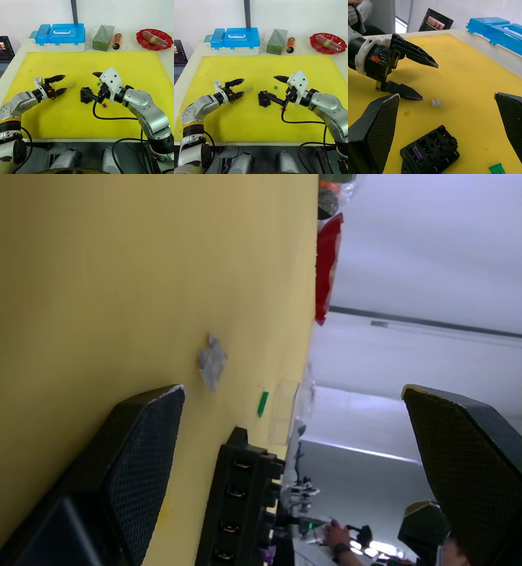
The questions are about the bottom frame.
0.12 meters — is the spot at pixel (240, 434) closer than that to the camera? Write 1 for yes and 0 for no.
0
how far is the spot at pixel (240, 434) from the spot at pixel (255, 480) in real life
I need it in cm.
4 centimeters
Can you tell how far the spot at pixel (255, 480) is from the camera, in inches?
7 inches
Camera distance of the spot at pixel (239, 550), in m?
0.17 meters
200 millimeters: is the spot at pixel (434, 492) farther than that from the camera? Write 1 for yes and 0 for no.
0
